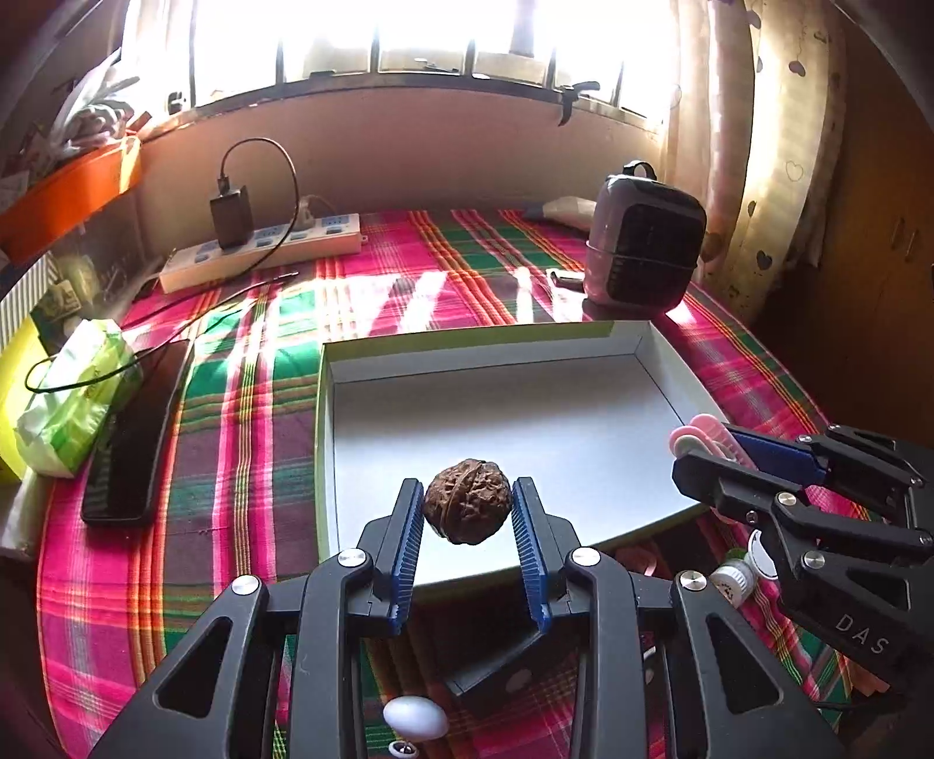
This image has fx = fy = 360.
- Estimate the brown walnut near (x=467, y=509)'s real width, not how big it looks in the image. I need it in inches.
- 1.1 in
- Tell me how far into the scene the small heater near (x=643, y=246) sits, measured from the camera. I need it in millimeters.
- 273 mm
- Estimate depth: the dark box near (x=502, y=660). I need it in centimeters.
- 10.9 cm
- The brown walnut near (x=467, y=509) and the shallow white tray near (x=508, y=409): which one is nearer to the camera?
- The brown walnut
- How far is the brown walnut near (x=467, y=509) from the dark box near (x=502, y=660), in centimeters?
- 6.6 cm
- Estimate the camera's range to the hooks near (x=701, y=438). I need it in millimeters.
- 117 mm
